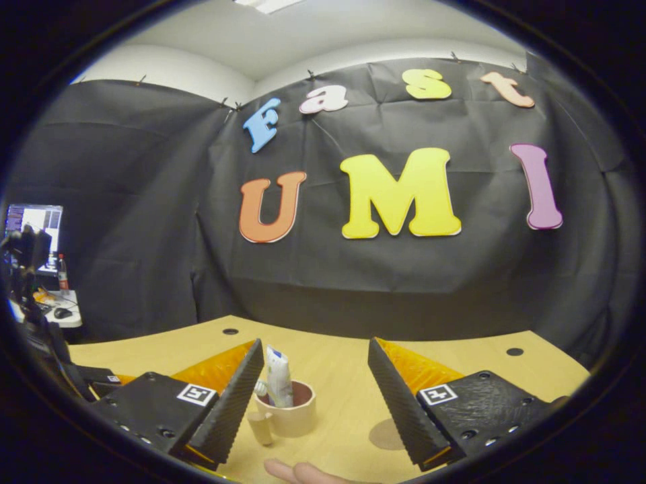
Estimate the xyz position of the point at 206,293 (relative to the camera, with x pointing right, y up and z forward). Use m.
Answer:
(-0.521, -0.258, 0.836)

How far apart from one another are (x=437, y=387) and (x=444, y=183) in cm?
63.7

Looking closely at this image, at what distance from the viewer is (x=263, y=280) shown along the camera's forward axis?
2.422ft

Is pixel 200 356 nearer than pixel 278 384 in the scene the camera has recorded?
No

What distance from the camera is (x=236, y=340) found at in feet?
1.813

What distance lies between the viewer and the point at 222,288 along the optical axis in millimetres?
825

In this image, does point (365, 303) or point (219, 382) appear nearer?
point (219, 382)

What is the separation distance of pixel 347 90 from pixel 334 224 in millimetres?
753

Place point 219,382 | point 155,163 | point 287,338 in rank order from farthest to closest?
point 155,163 → point 287,338 → point 219,382

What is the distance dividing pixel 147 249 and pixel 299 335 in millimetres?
728

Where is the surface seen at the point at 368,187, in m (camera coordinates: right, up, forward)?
(0.148, 0.203, 0.670)

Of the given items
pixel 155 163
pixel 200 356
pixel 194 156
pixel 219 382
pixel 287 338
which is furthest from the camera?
pixel 194 156

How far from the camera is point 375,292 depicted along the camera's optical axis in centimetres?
58.0

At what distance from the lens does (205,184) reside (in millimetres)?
909

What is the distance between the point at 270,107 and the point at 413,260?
1.104m

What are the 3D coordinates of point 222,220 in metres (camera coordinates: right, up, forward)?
(-0.435, 0.107, 0.859)

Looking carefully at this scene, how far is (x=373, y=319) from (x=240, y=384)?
0.552 metres

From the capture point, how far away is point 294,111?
875mm

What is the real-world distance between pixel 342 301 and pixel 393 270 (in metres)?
0.180

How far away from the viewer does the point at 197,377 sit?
76 mm

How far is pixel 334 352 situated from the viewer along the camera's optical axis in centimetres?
50.5

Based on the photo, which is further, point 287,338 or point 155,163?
point 155,163

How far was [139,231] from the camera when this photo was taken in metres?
0.648
